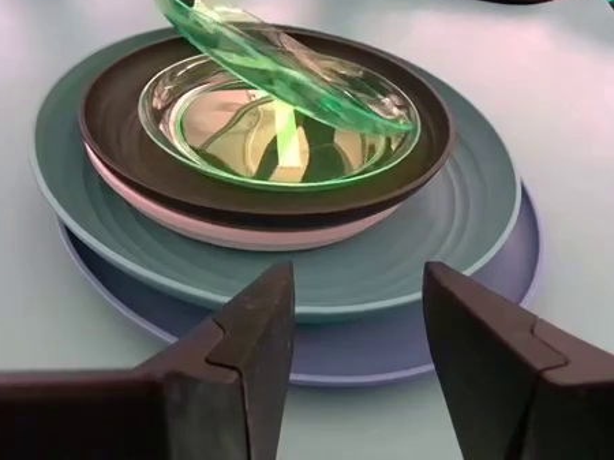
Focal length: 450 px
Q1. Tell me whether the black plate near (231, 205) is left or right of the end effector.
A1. left

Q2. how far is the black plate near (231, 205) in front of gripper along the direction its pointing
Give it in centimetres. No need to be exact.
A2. 8

